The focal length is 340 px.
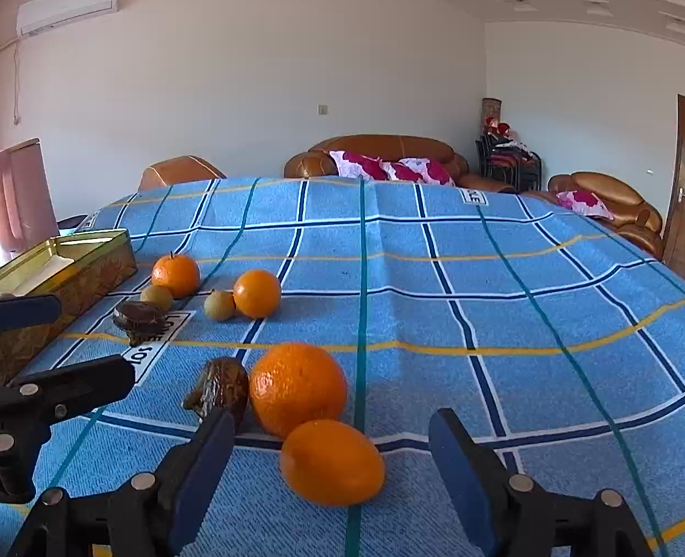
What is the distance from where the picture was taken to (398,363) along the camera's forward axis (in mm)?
197

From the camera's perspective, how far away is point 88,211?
1.955 meters

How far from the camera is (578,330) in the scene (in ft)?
0.728

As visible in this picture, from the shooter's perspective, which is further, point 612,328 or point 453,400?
point 612,328

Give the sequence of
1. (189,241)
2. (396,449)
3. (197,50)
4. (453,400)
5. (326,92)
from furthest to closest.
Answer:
(326,92) > (197,50) > (189,241) > (453,400) > (396,449)

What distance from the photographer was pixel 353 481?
4.18 inches

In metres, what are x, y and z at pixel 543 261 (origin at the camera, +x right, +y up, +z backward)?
(0.216, 0.025, -0.321)

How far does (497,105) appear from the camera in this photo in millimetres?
3699

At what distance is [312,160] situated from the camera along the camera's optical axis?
2560 mm

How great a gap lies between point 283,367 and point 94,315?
0.244 meters

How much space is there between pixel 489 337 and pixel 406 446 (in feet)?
0.392

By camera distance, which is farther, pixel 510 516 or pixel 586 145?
pixel 586 145

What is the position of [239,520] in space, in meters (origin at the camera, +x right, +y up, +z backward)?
(-0.042, -0.097, -0.107)

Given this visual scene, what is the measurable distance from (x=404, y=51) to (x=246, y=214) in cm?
350.5

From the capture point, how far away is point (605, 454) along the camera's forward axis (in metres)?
0.122

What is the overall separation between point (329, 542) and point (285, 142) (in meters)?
2.910

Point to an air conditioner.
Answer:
(69, 5)

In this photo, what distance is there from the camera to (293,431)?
12.3cm
